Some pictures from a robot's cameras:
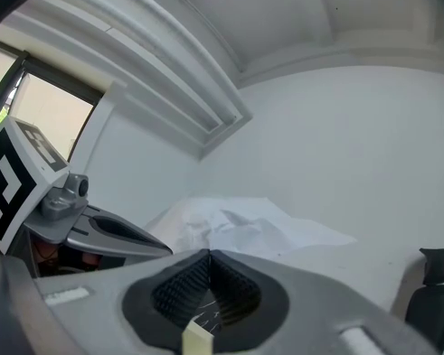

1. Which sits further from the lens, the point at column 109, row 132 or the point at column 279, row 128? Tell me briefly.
The point at column 279, row 128 is deeper.
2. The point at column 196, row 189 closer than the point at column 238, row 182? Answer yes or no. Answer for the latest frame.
No
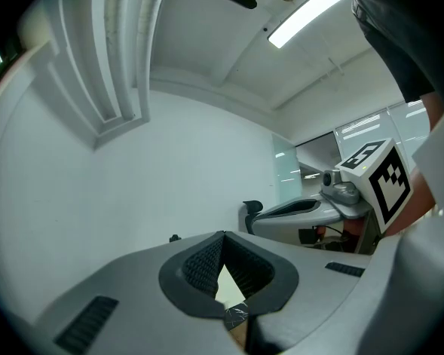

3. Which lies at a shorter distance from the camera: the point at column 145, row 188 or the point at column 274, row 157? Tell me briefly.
The closer one is the point at column 145, row 188.
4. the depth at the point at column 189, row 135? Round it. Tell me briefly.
Depth: 135 cm.
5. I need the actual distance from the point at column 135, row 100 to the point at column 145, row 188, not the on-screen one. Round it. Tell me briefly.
About 115 cm apart.
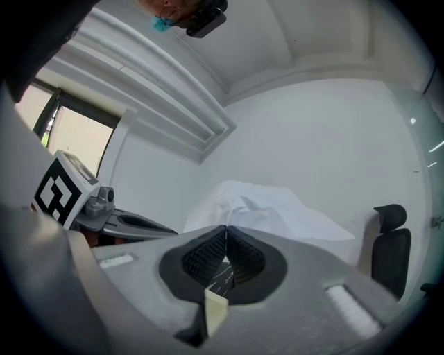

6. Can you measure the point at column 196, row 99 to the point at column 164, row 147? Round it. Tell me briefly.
That's roughly 66 cm.
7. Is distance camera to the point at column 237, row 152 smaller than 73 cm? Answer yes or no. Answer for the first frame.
No
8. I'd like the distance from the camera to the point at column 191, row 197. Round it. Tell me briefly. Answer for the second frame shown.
121 cm from the camera.
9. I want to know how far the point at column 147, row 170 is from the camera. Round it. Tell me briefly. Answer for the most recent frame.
The depth is 93 cm.
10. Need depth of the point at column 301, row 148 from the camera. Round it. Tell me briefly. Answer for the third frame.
Around 76 cm.
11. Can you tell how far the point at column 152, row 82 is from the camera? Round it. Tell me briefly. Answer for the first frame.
Looks like 101 cm.
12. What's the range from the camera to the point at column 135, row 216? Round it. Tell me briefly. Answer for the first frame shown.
Depth: 96 cm.
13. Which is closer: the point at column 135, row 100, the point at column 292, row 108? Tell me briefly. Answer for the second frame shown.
the point at column 135, row 100
